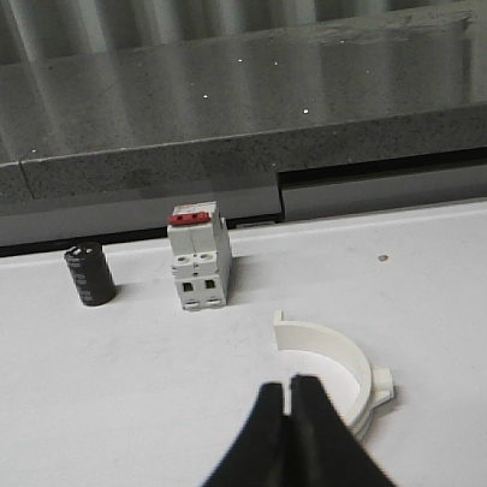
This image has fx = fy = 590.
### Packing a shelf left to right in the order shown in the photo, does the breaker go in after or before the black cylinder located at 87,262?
after

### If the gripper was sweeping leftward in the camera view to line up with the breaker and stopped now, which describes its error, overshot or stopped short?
stopped short

